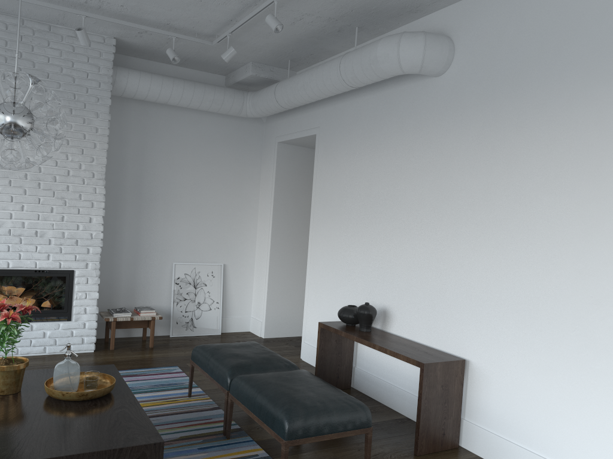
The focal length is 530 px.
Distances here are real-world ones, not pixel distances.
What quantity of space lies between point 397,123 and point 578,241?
1.94 metres

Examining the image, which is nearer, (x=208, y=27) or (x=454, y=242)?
(x=454, y=242)

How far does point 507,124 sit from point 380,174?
1370mm

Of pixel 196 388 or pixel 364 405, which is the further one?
pixel 196 388

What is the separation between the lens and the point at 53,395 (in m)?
2.93

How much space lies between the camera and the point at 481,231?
3679 mm

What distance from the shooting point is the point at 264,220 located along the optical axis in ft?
22.1

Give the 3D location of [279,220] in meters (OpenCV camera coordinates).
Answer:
(-0.34, -0.12, 6.62)

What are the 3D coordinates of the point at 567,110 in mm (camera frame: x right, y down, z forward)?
(1551, -707, 3158)

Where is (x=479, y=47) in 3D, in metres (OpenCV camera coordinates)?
(1.23, -1.30, 3.78)

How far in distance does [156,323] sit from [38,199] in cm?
201

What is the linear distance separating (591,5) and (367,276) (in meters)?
2.68

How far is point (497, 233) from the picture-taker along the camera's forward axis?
3553 millimetres

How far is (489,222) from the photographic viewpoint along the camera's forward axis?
11.9ft

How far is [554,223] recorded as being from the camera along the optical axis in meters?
3.19

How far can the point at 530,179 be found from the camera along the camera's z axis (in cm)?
335

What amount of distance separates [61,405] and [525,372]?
273 cm

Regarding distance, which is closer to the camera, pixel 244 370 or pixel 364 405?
pixel 364 405

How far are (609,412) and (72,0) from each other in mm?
4931

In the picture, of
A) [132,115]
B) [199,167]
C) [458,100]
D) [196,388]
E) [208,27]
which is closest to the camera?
[458,100]

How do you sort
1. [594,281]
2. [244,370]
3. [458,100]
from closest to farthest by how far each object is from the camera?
1. [594,281]
2. [244,370]
3. [458,100]

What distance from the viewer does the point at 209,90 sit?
6021 mm

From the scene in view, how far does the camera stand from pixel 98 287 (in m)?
5.42
